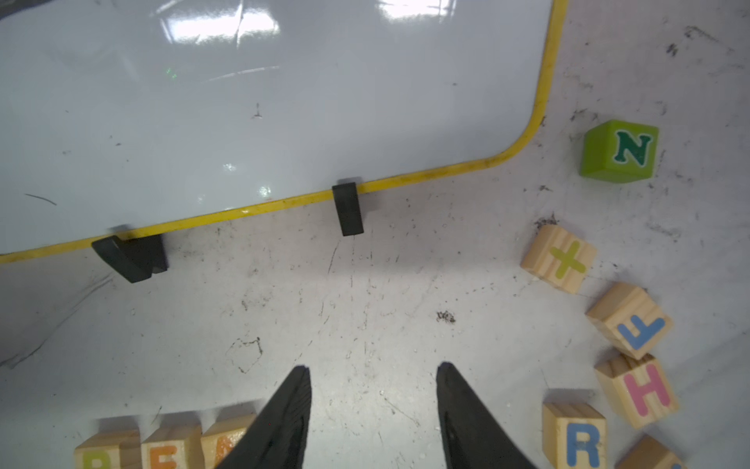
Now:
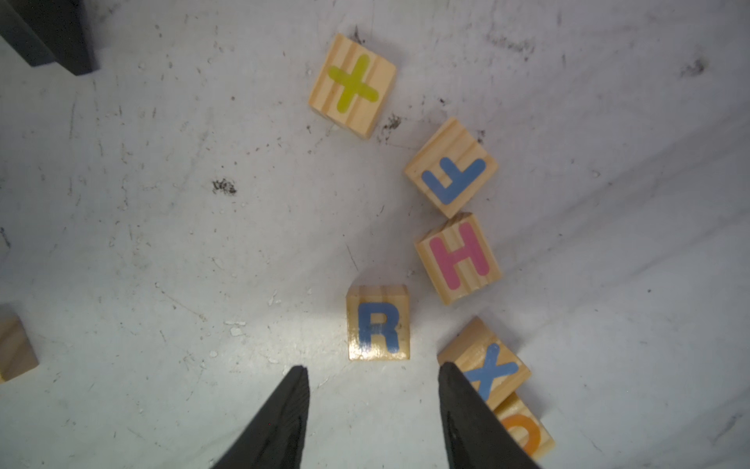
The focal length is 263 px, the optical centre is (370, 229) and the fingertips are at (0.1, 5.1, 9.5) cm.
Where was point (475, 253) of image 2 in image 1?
[659, 388]
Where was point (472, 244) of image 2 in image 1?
[656, 381]
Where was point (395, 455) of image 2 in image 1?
out of view
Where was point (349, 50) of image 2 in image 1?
[565, 237]
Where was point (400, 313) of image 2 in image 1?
[600, 434]
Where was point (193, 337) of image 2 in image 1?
[406, 440]
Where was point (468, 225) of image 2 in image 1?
[653, 366]
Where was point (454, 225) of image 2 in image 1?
[642, 365]
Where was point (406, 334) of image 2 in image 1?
[604, 451]
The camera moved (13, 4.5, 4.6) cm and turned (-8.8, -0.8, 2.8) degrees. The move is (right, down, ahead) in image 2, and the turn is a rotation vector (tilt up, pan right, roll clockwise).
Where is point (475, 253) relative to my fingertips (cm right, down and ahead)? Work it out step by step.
Match in image 1: (659, 388)
Lens distortion: small
With the camera's turn undone = (659, 388) rotated by (8.8, 0.8, -2.8) degrees = (652, 326)
Disparity in x = 652 - 475 = 177 px
Pixels from centre = 652 - 370 = 282 px
Depth = (focal length × move right - pixels from centre × move ahead) / disparity = (263 × 13 - 282 × 4.6) / 177 = (3419 - 1297.2) / 177 = 2121.8 / 177 = 12.0 cm
Right of the camera = (x - centre x) × depth / focal length = (475 - 370) × 12.0 / 263 = 4.8 cm
Down from the camera = (y - centre y) × depth / focal length = (253 - 229) × 12.0 / 263 = 1.1 cm
Offset = (right, down, depth) - fingertips = (4.8, 1.1, 12.0) - (0.1, 5.1, 9.5) = (4.7, -4.0, 2.5) cm
Would closing now pinch that exact spot? no
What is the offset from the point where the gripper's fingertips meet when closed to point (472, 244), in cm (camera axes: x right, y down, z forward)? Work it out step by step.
Match in image 1: (656, 381)
Lens distortion: small
With the camera's turn undone = (656, 381) rotated by (8.8, 0.8, -2.8) degrees = (650, 320)
Disparity in x = 650 - 472 = 178 px
Pixels from centre = 650 - 370 = 280 px
Depth = (focal length × move right - pixels from centre × move ahead) / disparity = (263 × 13 - 280 × 4.6) / 178 = (3419 - 1288) / 178 = 2131 / 178 = 12.0 cm
Right of the camera = (x - centre x) × depth / focal length = (472 - 370) × 12.0 / 263 = 4.7 cm
Down from the camera = (y - centre y) × depth / focal length = (244 - 229) × 12.0 / 263 = 0.7 cm
Offset = (right, down, depth) - fingertips = (4.7, 0.7, 12.0) - (0.1, 5.1, 9.5) = (4.6, -4.4, 2.5) cm
Would closing now pinch that exact spot? no
